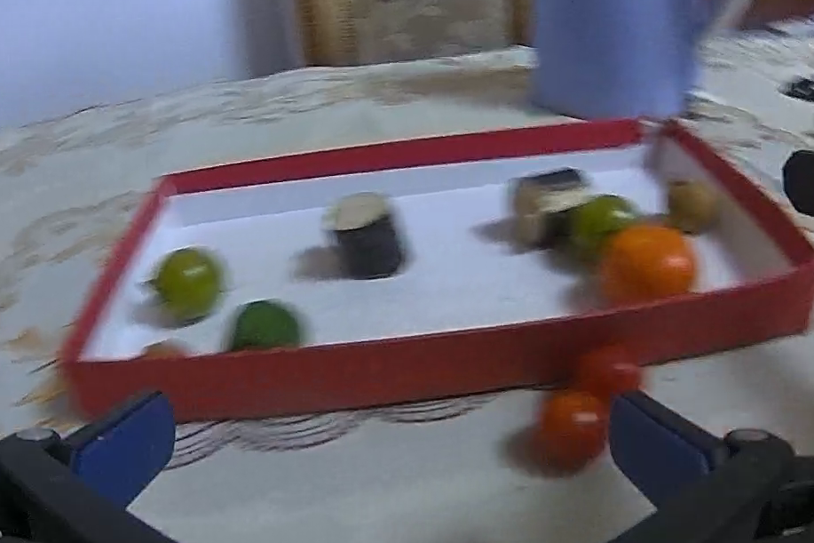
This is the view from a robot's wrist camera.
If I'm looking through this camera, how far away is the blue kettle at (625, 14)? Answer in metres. Maybe 0.461 metres.
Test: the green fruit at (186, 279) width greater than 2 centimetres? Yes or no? yes
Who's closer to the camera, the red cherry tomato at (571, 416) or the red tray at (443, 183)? Should be the red cherry tomato.
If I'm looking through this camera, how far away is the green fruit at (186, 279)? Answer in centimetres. That's 28.7 centimetres.
